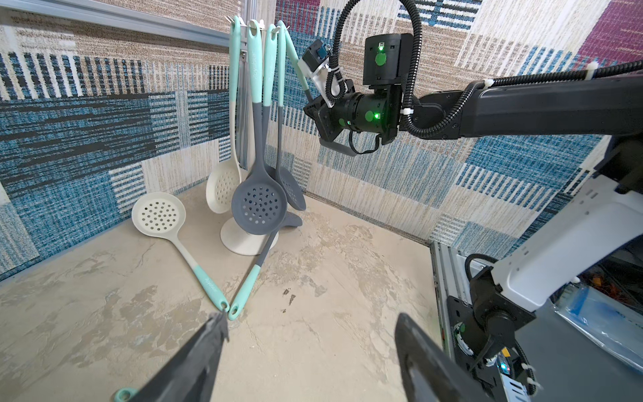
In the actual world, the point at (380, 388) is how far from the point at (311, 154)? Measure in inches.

Straight line: 23.7 inches.

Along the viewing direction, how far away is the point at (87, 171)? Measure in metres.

0.444 metres or so.

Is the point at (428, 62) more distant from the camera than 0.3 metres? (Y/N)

Y

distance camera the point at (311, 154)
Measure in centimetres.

Estimated at 77.5 centimetres.

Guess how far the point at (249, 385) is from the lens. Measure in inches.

Somewhere near 12.5 inches.

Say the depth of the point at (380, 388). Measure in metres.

About 0.350 metres from the camera.

